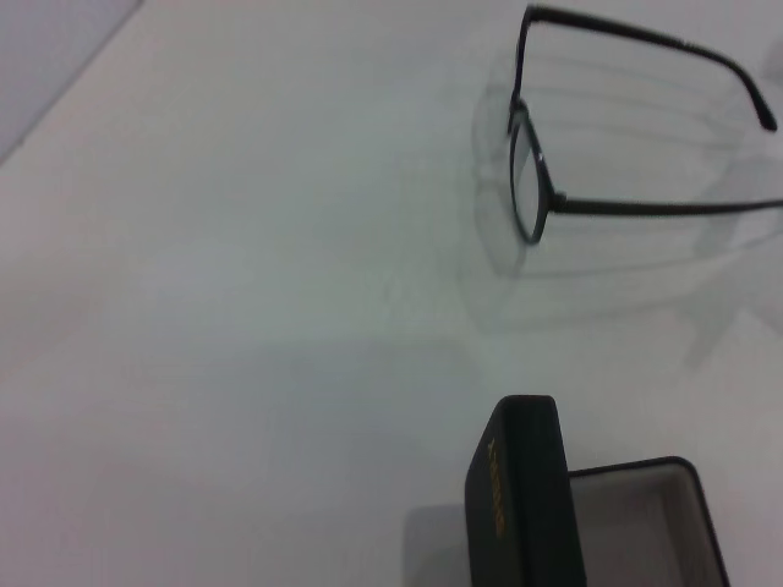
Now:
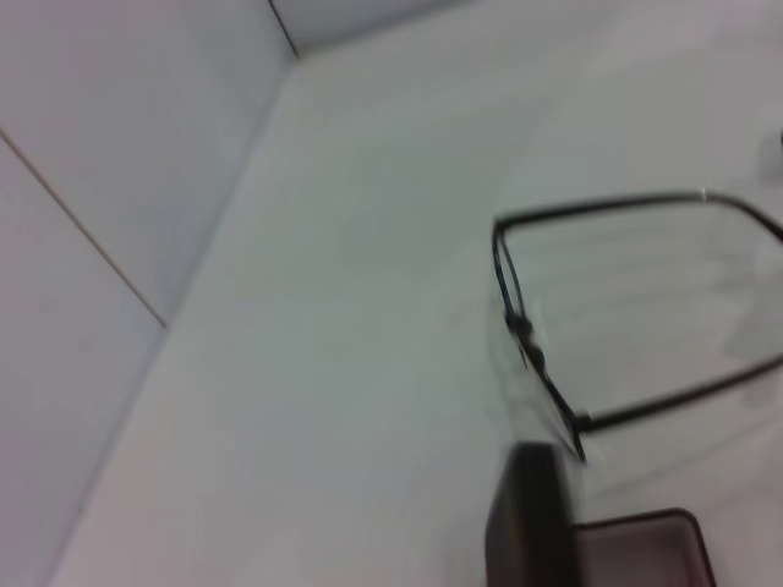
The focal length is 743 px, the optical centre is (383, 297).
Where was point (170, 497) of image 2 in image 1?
[122, 169]
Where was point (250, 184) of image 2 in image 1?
out of view
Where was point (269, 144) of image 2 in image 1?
out of view
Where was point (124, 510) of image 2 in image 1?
[69, 166]
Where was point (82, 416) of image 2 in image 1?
[45, 60]
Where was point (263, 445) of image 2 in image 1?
[228, 152]
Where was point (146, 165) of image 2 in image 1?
out of view
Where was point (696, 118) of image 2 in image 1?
out of view
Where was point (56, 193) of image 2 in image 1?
out of view
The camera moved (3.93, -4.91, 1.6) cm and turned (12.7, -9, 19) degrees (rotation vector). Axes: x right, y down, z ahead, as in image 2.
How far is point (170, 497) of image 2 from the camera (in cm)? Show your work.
In image 1: (122, 169)
Lens distortion: small
Without the rotation = (122, 169) rotated by (-12.7, 9, -19) degrees = (247, 403)
Disparity in y = 403 - 497 = -94 px
Pixels from centre = 403 - 297 = 106 px
Depth = (focal length * move down - pixels from centre * move ahead) / disparity = (743 * (-4.91) - 106 * 1.6) / (-94) = (-3648.13 - 169.6) / (-94) = -3817.73 / (-94) = 40.6 cm
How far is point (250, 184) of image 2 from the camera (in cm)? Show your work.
In image 1: out of view, so can't triangulate
Estimated depth ≈ 62.7 cm
